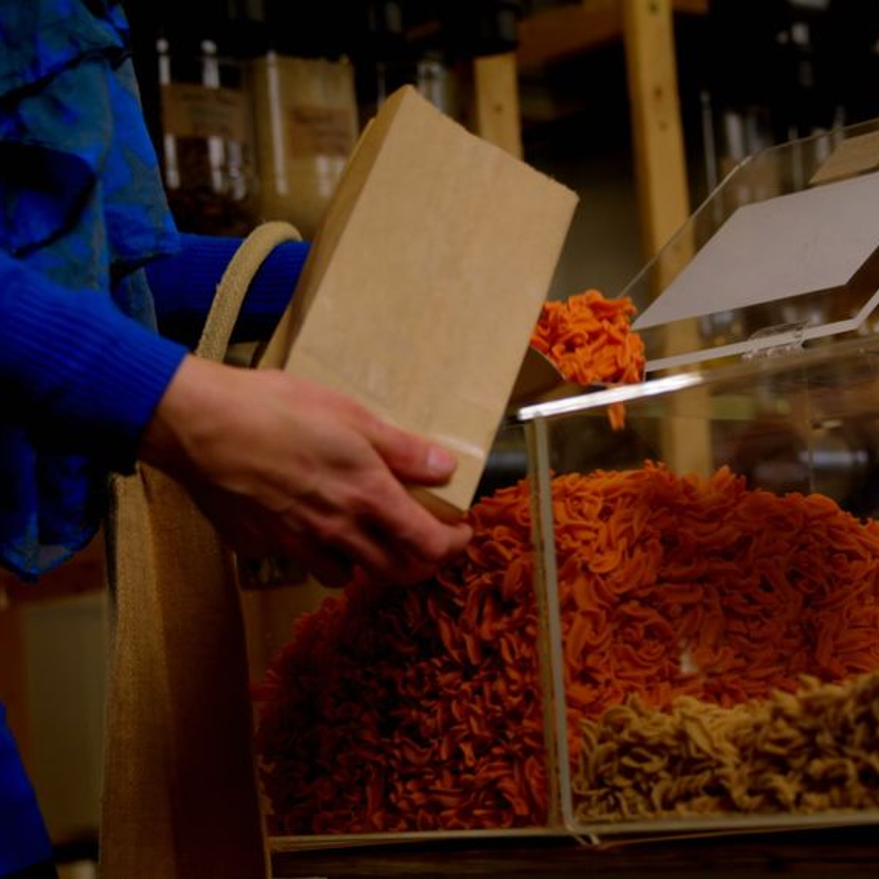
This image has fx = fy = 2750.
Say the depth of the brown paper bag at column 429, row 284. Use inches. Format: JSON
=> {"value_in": 48.1}
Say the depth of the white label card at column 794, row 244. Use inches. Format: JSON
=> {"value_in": 56.8}
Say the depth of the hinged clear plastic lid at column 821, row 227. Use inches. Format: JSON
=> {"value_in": 56.5}
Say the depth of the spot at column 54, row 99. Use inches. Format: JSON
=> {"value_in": 48.5}
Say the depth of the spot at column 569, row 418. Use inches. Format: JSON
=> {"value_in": 50.7}
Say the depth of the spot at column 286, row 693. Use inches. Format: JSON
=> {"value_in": 54.6}
